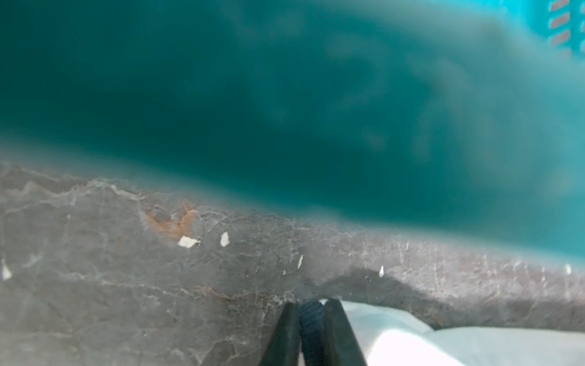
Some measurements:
What is the distance between the camera and the spot at (234,134) in inches? Just the number. Answer: 4.7
Find the depth of the spot at (207,282). Use inches. Just the number. Answer: 4.3
At what distance from the camera does the spot at (104,248) appear in inches? Just the number. Answer: 4.2
Tell me the distance between the spot at (12,82) and the spot at (234,134). Use inches. Just the number. Answer: 3.3
